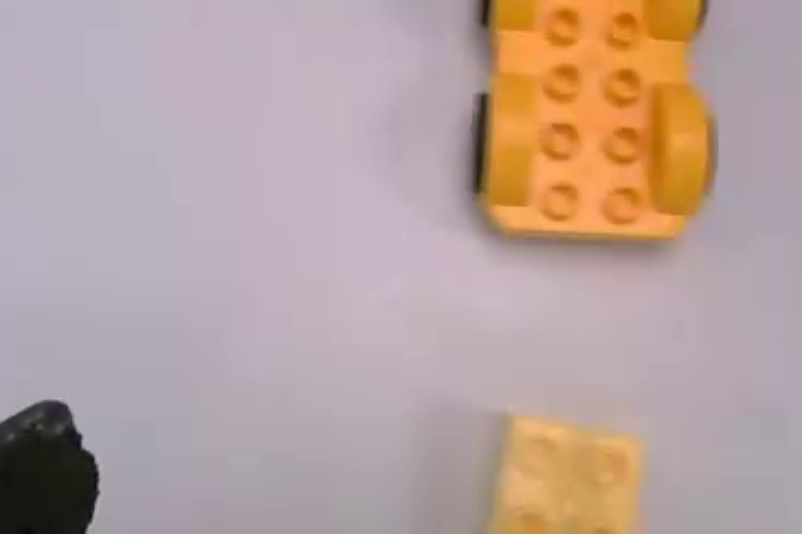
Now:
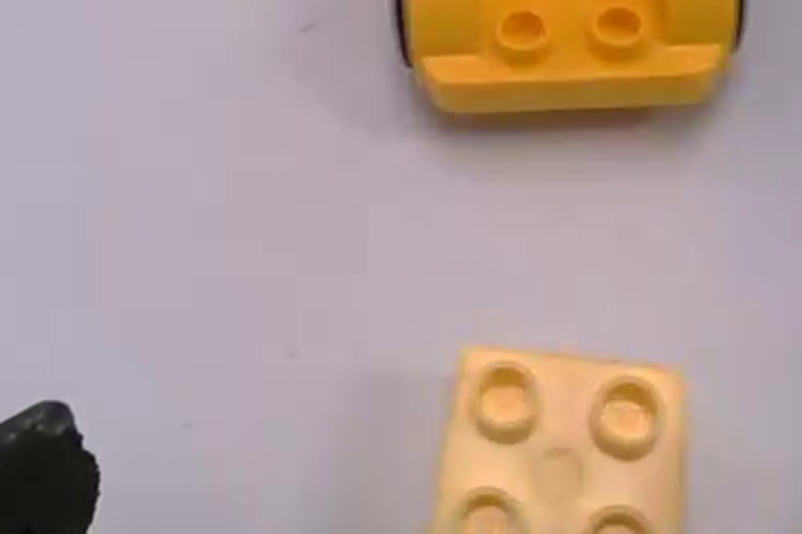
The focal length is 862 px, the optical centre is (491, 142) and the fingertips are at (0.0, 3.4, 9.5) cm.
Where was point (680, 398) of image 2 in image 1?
[638, 458]
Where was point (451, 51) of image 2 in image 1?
[513, 204]
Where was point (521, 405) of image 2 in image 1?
[549, 458]
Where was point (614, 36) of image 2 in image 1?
[621, 208]
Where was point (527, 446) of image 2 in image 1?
[550, 481]
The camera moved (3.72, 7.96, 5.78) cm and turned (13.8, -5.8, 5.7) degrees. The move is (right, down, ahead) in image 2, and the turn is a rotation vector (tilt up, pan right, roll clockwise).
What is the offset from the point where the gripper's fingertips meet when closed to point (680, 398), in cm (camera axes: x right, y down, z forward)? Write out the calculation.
Same point in image 1: (638, 458)
Lens distortion: small
With the camera's turn undone = (638, 458) rotated by (-13.8, 5.8, -5.7) degrees = (803, 710)
Parallax in y = 710 - 398 = 312 px
Pixels from centre = 710 - 142 = 568 px
Depth = (focal length × move down - pixels from centre × move ahead) / parallax = (862 × 7.96 - 568 × 5.78) / 312 = (6861.52 - 3283.04) / 312 = 3578.48 / 312 = 11.5 cm
Right of the camera = (x - centre x) × depth / focal length = (680 - 491) × 11.5 / 862 = 2.5 cm
Down from the camera = (y - centre y) × depth / focal length = (398 - 142) × 11.5 / 862 = 3.4 cm
Offset = (right, down, depth) - fingertips = (2.5, 3.4, 11.5) - (0.0, 3.4, 9.5) = (2.5, 0.0, 2.0) cm
Would closing now pinch that exact spot? no
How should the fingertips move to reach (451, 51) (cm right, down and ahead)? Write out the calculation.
Same point in image 1: (513, 204)
Lens distortion: small
With the camera's turn undone = (513, 204) rotated by (-13.8, 5.8, -5.7) degrees = (622, 415)
Parallax in y = 415 - 51 = 364 px
Pixels from centre = 415 - 142 = 273 px
Depth = (focal length × move down - pixels from centre × move ahead) / parallax = (862 × 7.96 - 273 × 5.78) / 364 = (6861.52 - 1577.94) / 364 = 5283.58 / 364 = 14.5 cm
Right of the camera = (x - centre x) × depth / focal length = (451 - 491) × 14.5 / 862 = -0.7 cm
Down from the camera = (y - centre y) × depth / focal length = (51 - 142) × 14.5 / 862 = -1.5 cm
Offset = (right, down, depth) - fingertips = (-0.7, -1.5, 14.5) - (0.0, 3.4, 9.5) = (-0.7, -4.9, 5.0) cm
Would closing now pinch that exact spot? no
